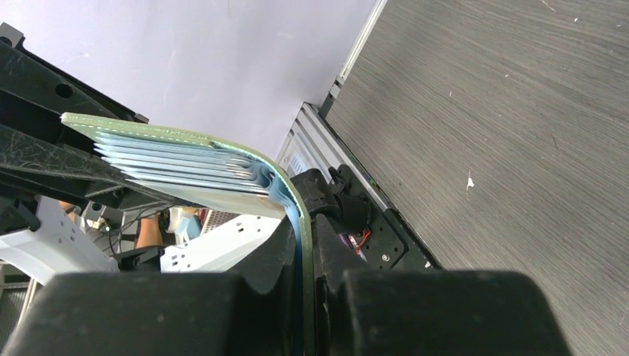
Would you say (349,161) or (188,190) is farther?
(349,161)

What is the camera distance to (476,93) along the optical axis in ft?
1.274

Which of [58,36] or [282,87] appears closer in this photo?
[58,36]

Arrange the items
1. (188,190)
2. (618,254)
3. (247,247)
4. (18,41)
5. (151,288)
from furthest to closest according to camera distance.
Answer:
(247,247)
(618,254)
(18,41)
(188,190)
(151,288)

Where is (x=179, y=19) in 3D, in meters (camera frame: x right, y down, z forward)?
(-0.213, -0.264, 0.517)

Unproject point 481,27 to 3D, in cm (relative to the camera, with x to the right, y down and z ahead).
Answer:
(21.0, -19.1, 39.1)

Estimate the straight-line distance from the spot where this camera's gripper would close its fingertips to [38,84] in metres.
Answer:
0.151

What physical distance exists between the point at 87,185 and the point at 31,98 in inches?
2.18

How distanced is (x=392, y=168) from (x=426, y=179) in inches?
2.48

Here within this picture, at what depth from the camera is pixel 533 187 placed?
32.6 cm

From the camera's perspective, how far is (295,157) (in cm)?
72.4

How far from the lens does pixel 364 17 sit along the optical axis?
2.067 ft

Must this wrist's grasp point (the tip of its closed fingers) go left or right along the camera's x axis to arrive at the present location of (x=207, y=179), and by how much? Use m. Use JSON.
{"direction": "left", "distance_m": 0.041}

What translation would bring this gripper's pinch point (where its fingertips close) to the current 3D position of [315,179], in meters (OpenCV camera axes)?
(0.010, -0.021, 0.294)

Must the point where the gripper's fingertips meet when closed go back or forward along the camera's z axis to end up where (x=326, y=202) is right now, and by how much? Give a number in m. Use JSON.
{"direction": "forward", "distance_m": 0.272}

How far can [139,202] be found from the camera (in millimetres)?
200

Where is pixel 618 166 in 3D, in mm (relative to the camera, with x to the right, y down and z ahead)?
(266, -13, 274)

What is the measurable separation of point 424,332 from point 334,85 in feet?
2.196

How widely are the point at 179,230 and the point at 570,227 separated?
1.048m

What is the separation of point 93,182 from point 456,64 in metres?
0.418

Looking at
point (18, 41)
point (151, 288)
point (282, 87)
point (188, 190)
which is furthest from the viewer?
point (282, 87)

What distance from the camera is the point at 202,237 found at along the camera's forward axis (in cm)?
45.0

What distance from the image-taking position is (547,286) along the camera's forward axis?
12.09 inches

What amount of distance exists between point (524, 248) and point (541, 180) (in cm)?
7.2

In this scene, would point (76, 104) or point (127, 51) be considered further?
point (127, 51)

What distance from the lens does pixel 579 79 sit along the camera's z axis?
0.303m

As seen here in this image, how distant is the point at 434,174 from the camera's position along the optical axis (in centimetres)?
42.4
